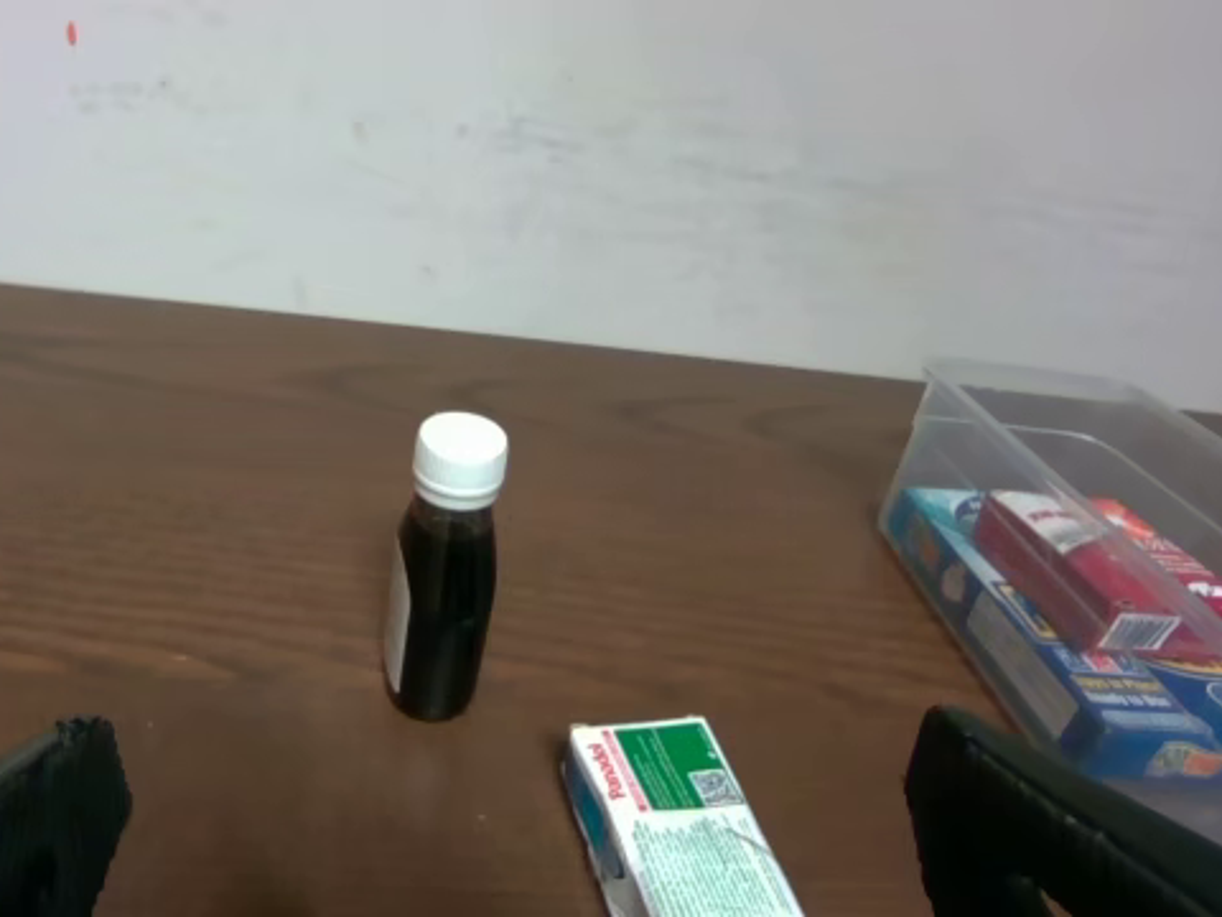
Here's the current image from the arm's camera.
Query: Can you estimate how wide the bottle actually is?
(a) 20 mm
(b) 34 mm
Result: b
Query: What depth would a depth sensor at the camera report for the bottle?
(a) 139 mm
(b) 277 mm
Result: b
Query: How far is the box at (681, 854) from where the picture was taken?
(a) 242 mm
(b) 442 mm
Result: a
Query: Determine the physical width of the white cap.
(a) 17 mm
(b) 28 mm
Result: b
